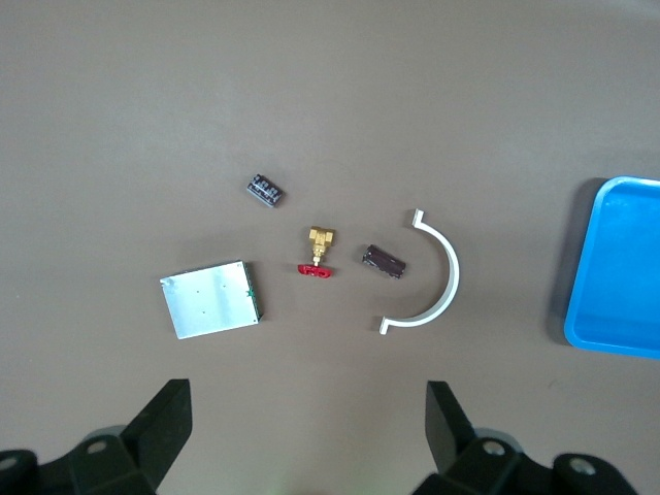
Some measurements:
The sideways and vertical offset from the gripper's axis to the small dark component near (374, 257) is 2.8 inches right and 0.6 inches up.
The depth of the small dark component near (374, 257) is 23.7 inches.
